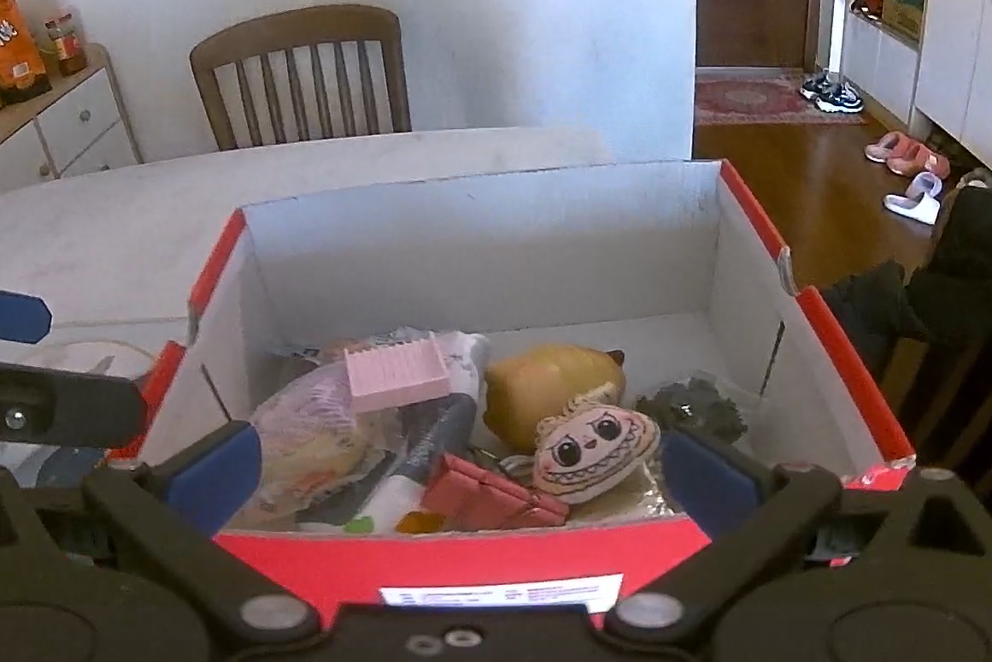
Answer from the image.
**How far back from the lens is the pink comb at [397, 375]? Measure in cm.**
27.7

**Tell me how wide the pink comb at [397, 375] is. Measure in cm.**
4.5

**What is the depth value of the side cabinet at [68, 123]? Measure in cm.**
110.6

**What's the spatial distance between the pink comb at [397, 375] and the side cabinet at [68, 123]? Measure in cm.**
120.5

